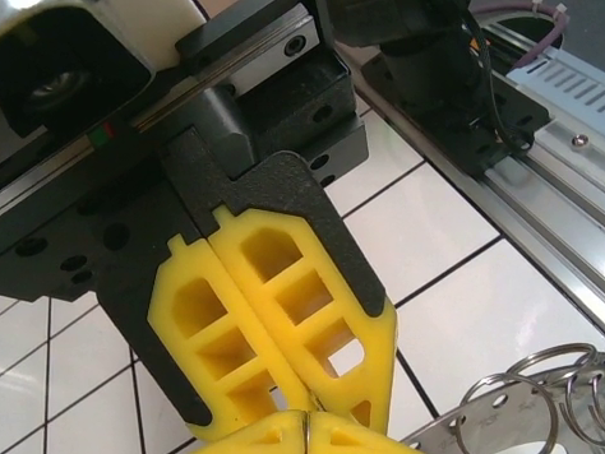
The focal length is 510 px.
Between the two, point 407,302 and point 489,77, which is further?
point 489,77

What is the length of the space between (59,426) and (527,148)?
0.438 metres

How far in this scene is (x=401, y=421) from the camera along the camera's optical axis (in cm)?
28.7

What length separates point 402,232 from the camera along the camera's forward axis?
1.216ft

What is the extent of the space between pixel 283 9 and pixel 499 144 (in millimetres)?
288

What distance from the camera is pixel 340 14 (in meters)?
0.354

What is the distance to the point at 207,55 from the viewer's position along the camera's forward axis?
0.376ft

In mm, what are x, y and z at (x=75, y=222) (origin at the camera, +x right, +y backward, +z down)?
(-50, -110, -1)

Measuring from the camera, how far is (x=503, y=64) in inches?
16.87

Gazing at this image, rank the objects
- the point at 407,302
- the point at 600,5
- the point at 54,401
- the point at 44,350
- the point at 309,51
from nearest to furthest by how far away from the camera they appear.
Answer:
the point at 309,51 < the point at 407,302 < the point at 600,5 < the point at 54,401 < the point at 44,350

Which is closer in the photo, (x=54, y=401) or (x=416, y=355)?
(x=416, y=355)

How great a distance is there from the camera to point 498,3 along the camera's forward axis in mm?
454

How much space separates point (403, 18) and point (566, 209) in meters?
0.161

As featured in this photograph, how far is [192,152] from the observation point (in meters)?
0.105

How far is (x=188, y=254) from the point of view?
4.08 inches

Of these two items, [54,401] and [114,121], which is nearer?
[114,121]

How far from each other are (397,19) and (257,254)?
0.916ft

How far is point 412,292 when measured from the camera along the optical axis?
335 mm

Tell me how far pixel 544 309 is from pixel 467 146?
142mm

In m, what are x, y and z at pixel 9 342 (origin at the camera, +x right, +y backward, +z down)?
(-0.322, -0.542, 0.127)

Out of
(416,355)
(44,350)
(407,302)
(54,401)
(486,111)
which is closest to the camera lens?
(416,355)

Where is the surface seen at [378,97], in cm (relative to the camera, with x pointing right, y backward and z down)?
(7.1, -47.8, -12.0)

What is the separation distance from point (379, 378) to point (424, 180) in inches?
12.00
